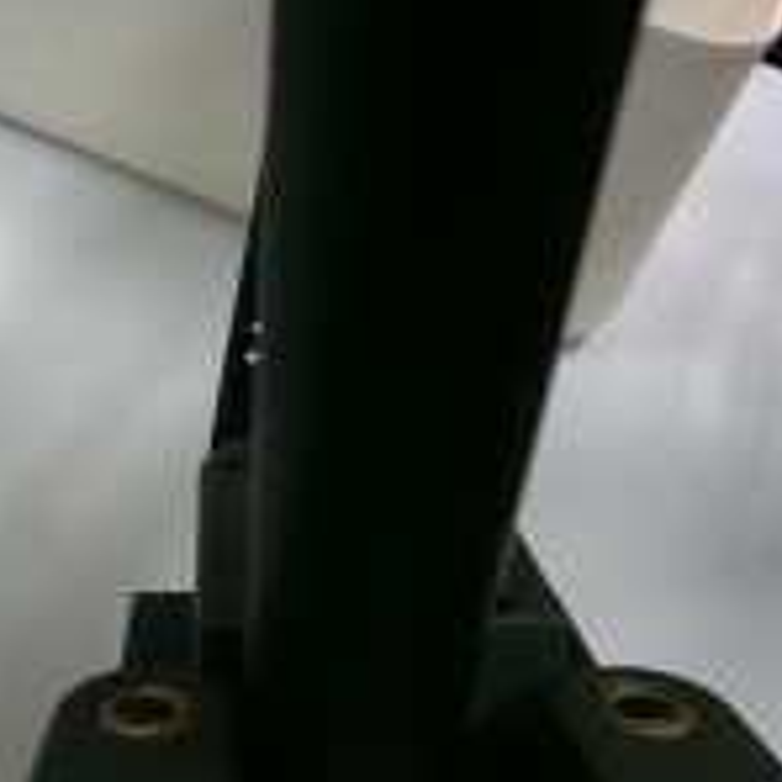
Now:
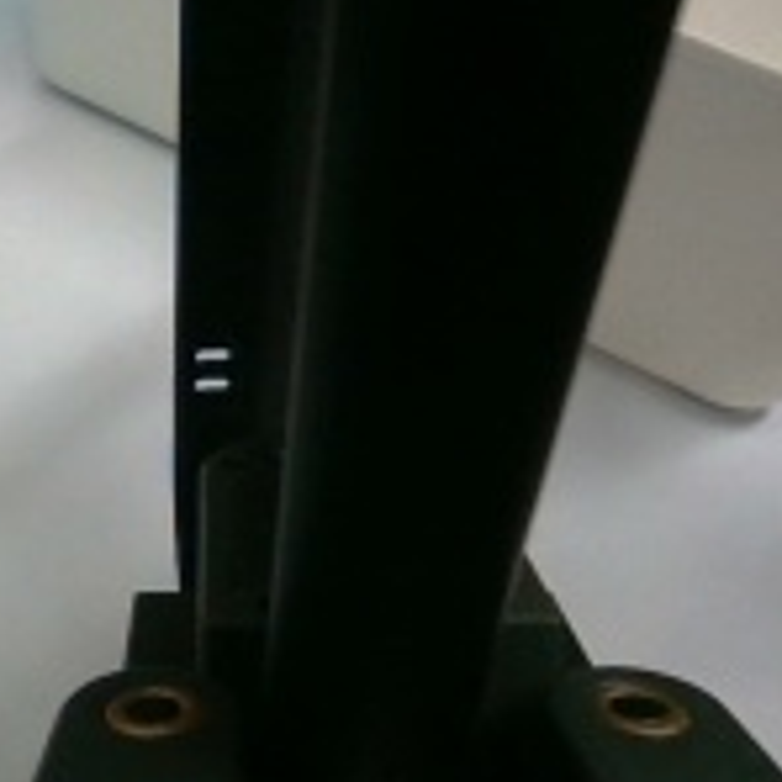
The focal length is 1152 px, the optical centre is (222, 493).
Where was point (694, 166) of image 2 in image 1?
hidden
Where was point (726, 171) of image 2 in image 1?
hidden
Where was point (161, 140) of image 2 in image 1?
out of view
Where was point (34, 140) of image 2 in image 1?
out of view
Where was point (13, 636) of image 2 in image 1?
out of view
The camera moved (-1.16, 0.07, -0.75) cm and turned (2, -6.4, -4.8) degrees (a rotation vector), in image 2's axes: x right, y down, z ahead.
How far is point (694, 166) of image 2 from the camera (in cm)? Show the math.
Match in image 1: hidden, so can't triangulate
Estimated depth ≈ 27.9 cm
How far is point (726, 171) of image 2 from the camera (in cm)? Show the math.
Match in image 1: hidden, so can't triangulate
Estimated depth ≈ 27.5 cm
